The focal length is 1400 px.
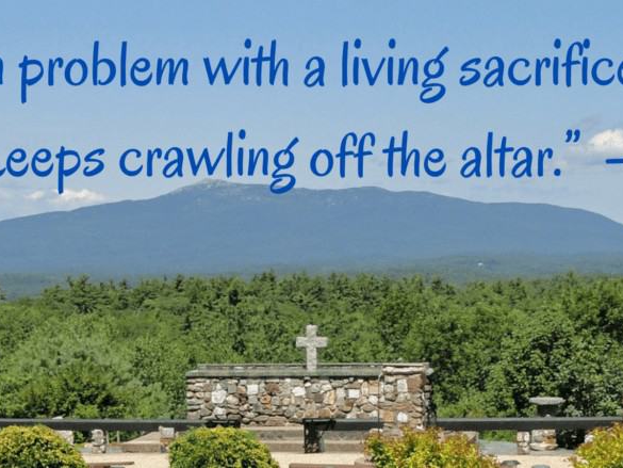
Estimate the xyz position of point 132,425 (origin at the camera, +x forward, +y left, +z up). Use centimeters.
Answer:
(2742, 351, -376)

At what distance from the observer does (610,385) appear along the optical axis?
47867mm

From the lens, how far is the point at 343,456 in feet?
82.5

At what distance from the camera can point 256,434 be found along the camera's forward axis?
25.6 meters

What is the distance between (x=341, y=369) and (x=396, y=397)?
1325mm

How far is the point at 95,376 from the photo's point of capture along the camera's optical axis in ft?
128

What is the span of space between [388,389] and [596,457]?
7.74 m

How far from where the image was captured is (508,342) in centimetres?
5462

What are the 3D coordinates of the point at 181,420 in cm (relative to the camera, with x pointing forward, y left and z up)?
(2713, 252, -362)

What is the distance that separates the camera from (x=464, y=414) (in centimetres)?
5748

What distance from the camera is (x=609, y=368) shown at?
50173mm

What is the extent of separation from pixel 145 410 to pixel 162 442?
18914mm

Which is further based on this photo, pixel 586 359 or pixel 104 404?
pixel 586 359

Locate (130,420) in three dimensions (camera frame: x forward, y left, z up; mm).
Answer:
(27425, 3549, -3654)

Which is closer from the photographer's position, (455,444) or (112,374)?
(455,444)

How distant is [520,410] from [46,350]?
17.8 m

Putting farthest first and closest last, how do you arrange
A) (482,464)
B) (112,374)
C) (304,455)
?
1. (112,374)
2. (304,455)
3. (482,464)

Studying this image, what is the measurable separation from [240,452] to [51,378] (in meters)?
19.5

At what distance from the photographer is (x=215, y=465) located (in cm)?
2054

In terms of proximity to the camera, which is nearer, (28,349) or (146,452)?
(146,452)

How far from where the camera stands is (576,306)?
2580 inches

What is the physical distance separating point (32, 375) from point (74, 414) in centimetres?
1118

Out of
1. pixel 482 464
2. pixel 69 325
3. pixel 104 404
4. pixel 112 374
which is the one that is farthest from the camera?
pixel 69 325
